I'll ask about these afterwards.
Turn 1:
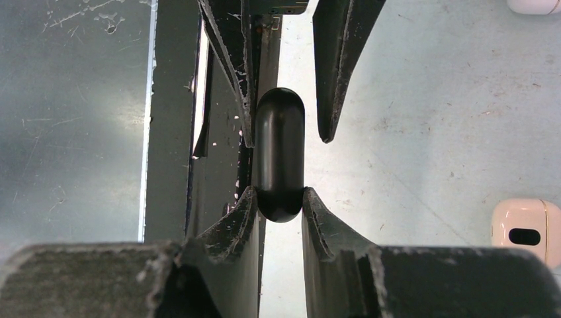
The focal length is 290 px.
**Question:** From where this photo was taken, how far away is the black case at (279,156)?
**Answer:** 5.2 in

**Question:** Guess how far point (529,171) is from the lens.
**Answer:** 8.9 in

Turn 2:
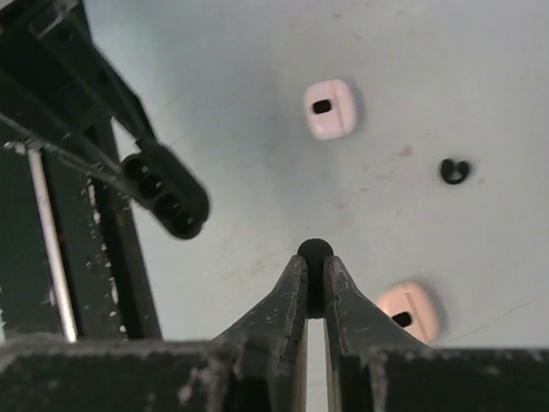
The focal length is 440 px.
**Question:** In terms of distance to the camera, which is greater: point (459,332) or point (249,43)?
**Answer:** point (249,43)

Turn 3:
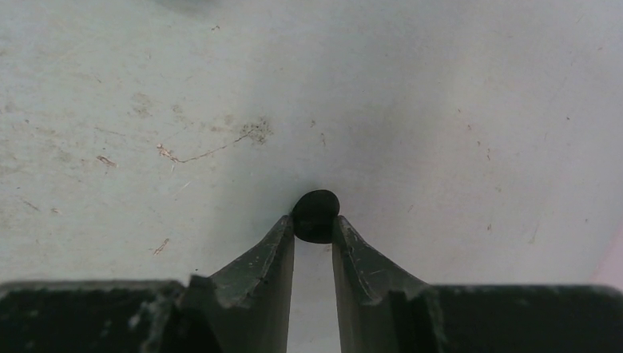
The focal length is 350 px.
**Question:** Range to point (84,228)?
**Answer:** 4.4 in

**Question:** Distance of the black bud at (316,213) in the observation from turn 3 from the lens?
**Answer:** 5.9 in

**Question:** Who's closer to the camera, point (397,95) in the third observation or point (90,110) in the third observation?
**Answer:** point (90,110) in the third observation

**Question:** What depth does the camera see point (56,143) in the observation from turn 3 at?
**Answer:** 4.0 in

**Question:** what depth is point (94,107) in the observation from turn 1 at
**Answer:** 14.2 in

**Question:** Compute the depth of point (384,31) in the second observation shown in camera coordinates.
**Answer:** 16.3 in

